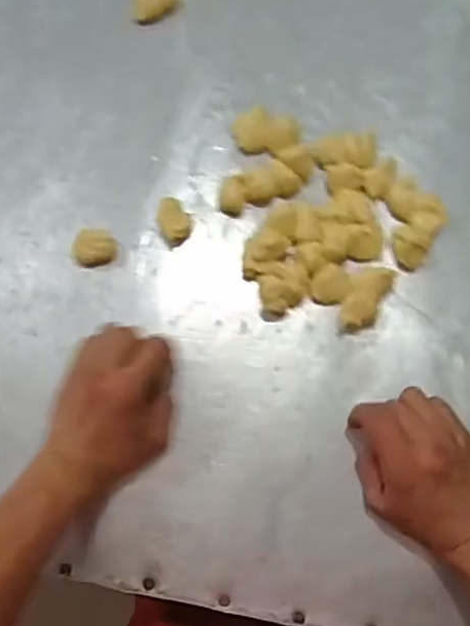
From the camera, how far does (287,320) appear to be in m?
0.578

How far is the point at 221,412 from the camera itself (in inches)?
22.14

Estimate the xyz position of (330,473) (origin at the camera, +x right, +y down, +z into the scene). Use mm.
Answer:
(85, 143, 549)

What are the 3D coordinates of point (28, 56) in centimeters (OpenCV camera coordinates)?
(-20.2, -24.7, 64.8)

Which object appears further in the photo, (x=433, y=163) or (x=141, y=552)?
(x=433, y=163)

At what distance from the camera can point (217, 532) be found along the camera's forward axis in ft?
1.760

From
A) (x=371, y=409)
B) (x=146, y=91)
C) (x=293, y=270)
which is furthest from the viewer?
(x=146, y=91)

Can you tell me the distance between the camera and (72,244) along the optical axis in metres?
0.597

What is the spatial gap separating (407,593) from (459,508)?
0.366ft

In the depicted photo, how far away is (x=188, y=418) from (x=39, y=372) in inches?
5.58

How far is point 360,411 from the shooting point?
50.8 cm

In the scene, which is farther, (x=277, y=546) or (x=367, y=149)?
(x=367, y=149)

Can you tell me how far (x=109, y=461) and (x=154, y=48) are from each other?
0.401m

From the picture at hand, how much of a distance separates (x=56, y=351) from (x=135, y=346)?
0.321 ft

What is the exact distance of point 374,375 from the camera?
567mm

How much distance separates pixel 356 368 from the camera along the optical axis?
1.869ft

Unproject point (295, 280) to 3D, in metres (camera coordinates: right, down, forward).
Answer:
(0.052, -0.027, 0.557)

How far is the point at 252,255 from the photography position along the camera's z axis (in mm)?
576

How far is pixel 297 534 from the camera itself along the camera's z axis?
0.538 metres

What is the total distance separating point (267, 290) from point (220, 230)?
85 millimetres

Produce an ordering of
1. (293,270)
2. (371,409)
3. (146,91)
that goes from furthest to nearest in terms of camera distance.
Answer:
(146,91)
(293,270)
(371,409)

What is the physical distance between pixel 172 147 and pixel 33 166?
13.2 centimetres

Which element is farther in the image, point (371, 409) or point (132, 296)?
point (132, 296)
